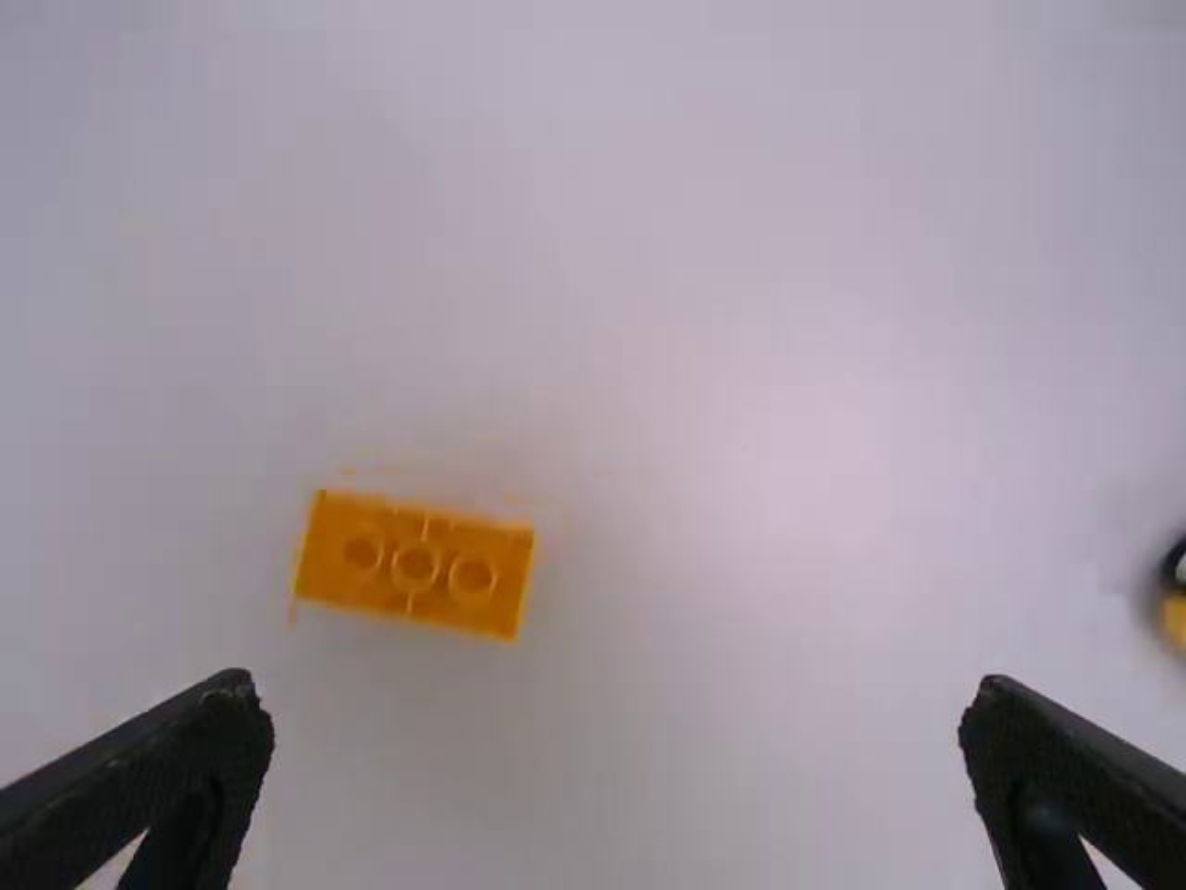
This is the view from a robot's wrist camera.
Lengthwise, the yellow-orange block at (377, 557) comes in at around 62 millimetres.
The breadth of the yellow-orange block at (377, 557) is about 31 millimetres.
